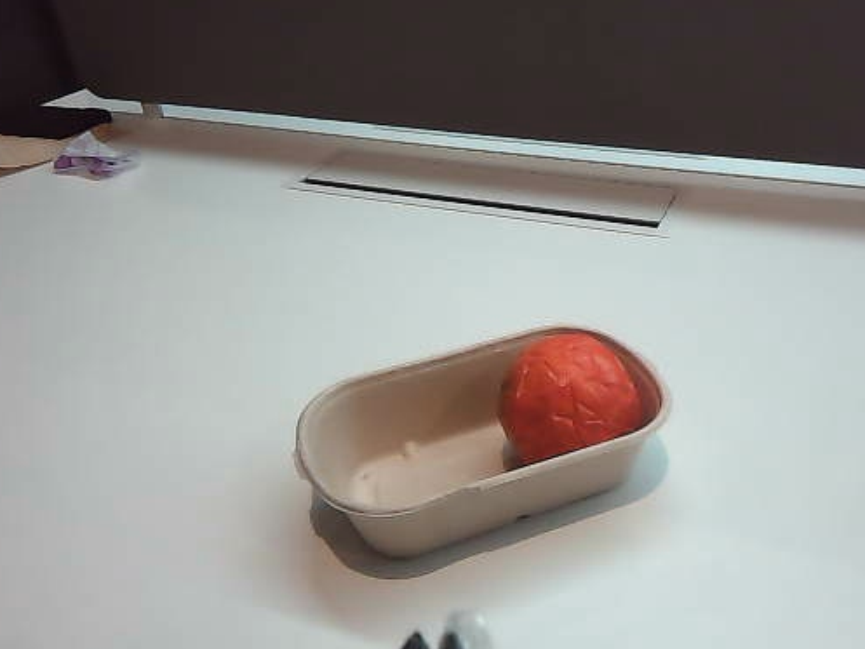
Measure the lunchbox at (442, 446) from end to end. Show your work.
Real span: about 18.7 cm
Edges: (315, 489), (657, 375)
Apparent span = sqrt((657 - 315)^2 + (489 - 375)^2) = 360 px
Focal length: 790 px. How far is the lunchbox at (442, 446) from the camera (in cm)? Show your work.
Depth = focal length * real span / apparent span = 790 * 18.7 / 360 = 41.0 cm
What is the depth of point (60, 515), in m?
0.423
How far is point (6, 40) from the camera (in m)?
0.997
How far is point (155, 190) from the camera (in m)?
0.807
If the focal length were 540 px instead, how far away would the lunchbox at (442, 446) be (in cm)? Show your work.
Depth = focal length * real span / apparent span = 540 * 18.7 / 360 = 28.1 cm
